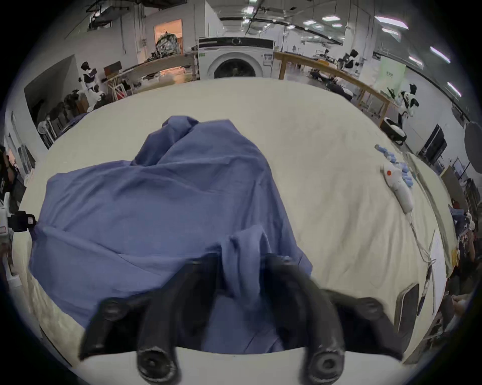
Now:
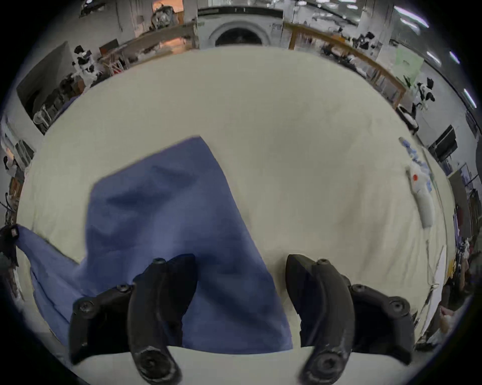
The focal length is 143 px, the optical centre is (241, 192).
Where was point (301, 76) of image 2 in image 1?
[289, 109]
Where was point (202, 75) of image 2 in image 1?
[217, 110]
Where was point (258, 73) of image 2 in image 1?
[257, 110]
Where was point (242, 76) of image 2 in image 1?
[246, 112]
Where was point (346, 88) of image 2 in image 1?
[325, 114]
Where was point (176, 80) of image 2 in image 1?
[196, 113]
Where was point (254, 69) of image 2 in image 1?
[254, 106]
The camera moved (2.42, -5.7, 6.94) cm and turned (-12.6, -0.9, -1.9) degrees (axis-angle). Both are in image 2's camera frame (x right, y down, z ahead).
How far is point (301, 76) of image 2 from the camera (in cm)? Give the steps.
Same point in image 1: (289, 109)
Lens distortion: too large to triangulate
Estimated depth ≈ 22.4 cm
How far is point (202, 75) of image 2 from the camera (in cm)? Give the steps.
Same point in image 1: (217, 110)
Lens distortion: too large to triangulate
Estimated depth ≈ 20.7 cm
